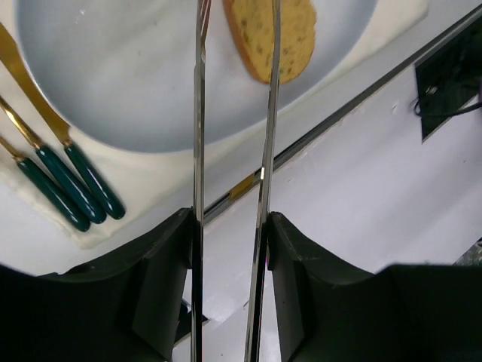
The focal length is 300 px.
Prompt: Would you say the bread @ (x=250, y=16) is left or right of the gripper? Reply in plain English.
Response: Relative to the gripper, the bread @ (x=250, y=16) is on the right.

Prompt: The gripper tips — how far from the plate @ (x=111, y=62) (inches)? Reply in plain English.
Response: Straight-line range from the fingertips to the plate @ (x=111, y=62): 6.7 inches.

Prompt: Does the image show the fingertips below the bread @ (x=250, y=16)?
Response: Yes.

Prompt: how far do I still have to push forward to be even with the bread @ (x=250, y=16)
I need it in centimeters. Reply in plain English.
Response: The gripper's remaining advance to be level with the bread @ (x=250, y=16) is 18.0 centimeters.

